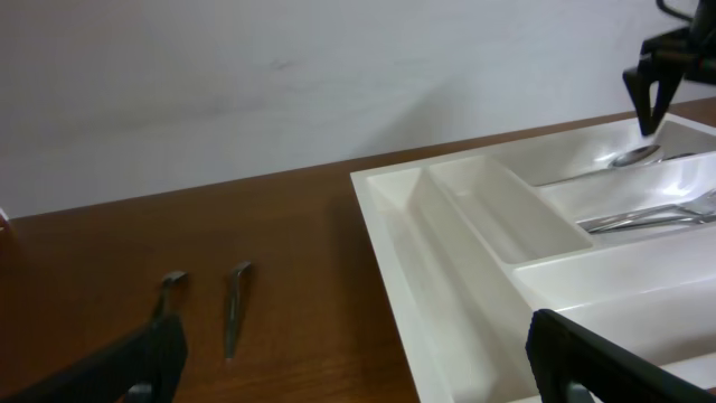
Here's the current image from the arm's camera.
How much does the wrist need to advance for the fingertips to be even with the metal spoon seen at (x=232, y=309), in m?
0.193 metres

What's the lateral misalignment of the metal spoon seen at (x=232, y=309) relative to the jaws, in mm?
121 millimetres to the left

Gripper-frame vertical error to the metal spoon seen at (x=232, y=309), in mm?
170 millimetres down

